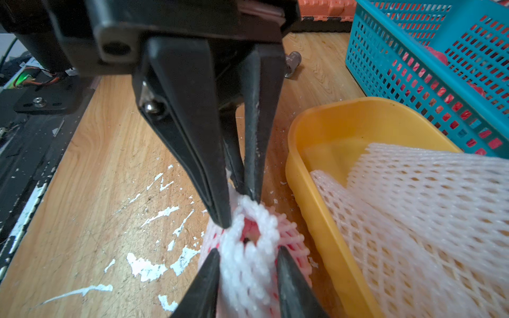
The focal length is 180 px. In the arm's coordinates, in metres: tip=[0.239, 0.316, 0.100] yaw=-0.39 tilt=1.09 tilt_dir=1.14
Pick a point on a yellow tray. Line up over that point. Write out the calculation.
Yellow tray: pixel (333, 131)
Where the gripper would land: (250, 256)
Error right in the picture ~ 0.111 m
Error up in the picture ~ 0.144 m
Picture right, in the arm's axes = (cos(yaw), sin(yaw)) = (cos(-0.39), sin(-0.39)) = (0.925, -0.380)
Picture up, in the arm's axes = (-sin(yaw), cos(yaw)) = (0.380, 0.925)
Move = error right * picture right + error up * picture up = 0.111 * (0.925, -0.380) + 0.144 * (0.380, 0.925) = (0.157, 0.091) m
Target = tip + move = (0.239, 0.316) + (0.157, 0.091) = (0.396, 0.407) m
Distance to move = sqrt(0.157**2 + 0.091**2) = 0.181 m
Lined up already (within 0.02 m)? 0.181 >= 0.02, so no
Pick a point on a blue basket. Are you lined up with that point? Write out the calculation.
Blue basket: pixel (396, 71)
Where the gripper would land: (250, 256)
Error right in the picture ~ 0.196 m
Error up in the picture ~ 0.214 m
Picture right, in the arm's axes = (cos(yaw), sin(yaw)) = (cos(-0.39), sin(-0.39)) = (0.925, -0.380)
Picture up, in the arm's axes = (-sin(yaw), cos(yaw)) = (0.380, 0.925)
Move = error right * picture right + error up * picture up = 0.196 * (0.925, -0.380) + 0.214 * (0.380, 0.925) = (0.263, 0.123) m
Target = tip + move = (0.239, 0.316) + (0.263, 0.123) = (0.502, 0.439) m
Distance to move = sqrt(0.263**2 + 0.123**2) = 0.290 m
Lined up (within 0.02 m)? 0.290 >= 0.02, so no
